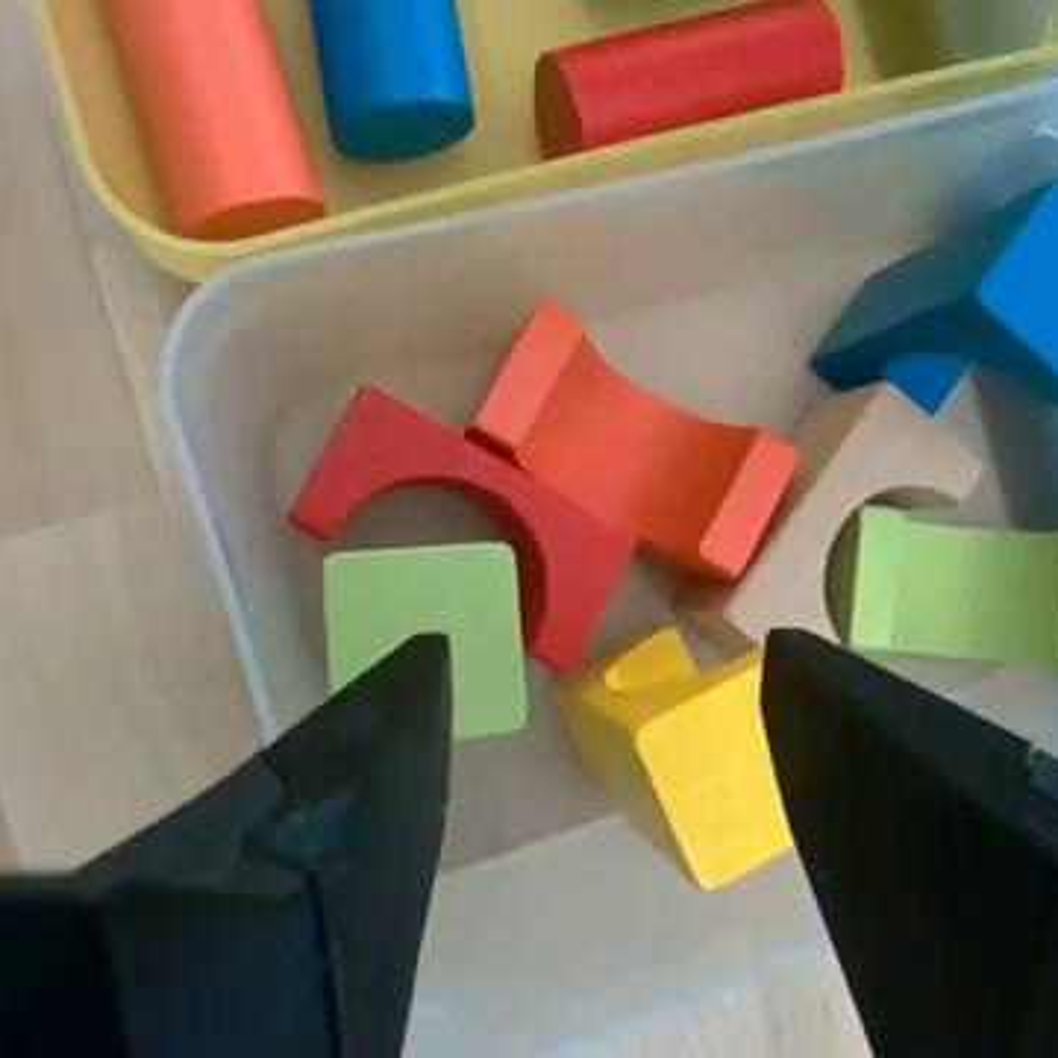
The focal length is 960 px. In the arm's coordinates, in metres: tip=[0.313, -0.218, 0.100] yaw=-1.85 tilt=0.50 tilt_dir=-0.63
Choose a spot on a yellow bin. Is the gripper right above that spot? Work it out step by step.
Yellow bin: pixel (906, 45)
Where the gripper would land: (531, 683)
Gap right in the image ≈ 0.097 m
Gap up in the image ≈ 0.143 m
Image right, in the arm's axes = (cos(yaw), sin(yaw)) = (cos(-1.85), sin(-1.85)) = (-0.276, -0.961)
Image up, in the arm's axes = (-sin(yaw), cos(yaw)) = (0.961, -0.276)
Move = gap right × image right + gap up × image up = 0.097 × (-0.276, -0.961) + 0.143 × (0.961, -0.276) = (0.111, -0.133) m
Goal = tip + move = (0.313, -0.218) + (0.111, -0.133) = (0.424, -0.351) m
Length of the move = √(0.111² + (-0.133)²) = 0.173 m
Lined up (within 0.02 m)? 0.173 ≥ 0.02, so no
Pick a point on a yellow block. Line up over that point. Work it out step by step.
Yellow block: pixel (665, 721)
Where the gripper would land: (531, 683)
Gap right in the image ≈ 0.023 m
Gap up in the image ≈ -0.006 m
Image right, in the arm's axes = (cos(yaw), sin(yaw)) = (cos(-1.85), sin(-1.85)) = (-0.276, -0.961)
Image up, in the arm's axes = (-sin(yaw), cos(yaw)) = (0.961, -0.276)
Move = gap right × image right + gap up × image up = 0.023 × (-0.276, -0.961) + (-0.006) × (0.961, -0.276) = (-0.012, -0.020) m
Goal = tip + move = (0.313, -0.218) + (-0.012, -0.020) = (0.301, -0.238) m
Length of the move = √((-0.012)² + (-0.020)²) = 0.023 m
Already lined up (within 0.02 m)? 0.023 ≥ 0.02, so no
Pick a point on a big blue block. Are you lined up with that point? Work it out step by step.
Big blue block: pixel (1024, 298)
Where the gripper would land: (531, 683)
Gap right in the image ≈ 0.088 m
Gap up in the image ≈ 0.066 m
Image right, in the arm's axes = (cos(yaw), sin(yaw)) = (cos(-1.85), sin(-1.85)) = (-0.276, -0.961)
Image up, in the arm's axes = (-sin(yaw), cos(yaw)) = (0.961, -0.276)
Move = gap right × image right + gap up × image up = 0.088 × (-0.276, -0.961) + 0.066 × (0.961, -0.276) = (0.039, -0.103) m
Goal = tip + move = (0.313, -0.218) + (0.039, -0.103) = (0.352, -0.321) m
Length of the move = √(0.039² + (-0.103)²) = 0.110 m
Lined up (within 0.02 m)? 0.110 ≥ 0.02, so no
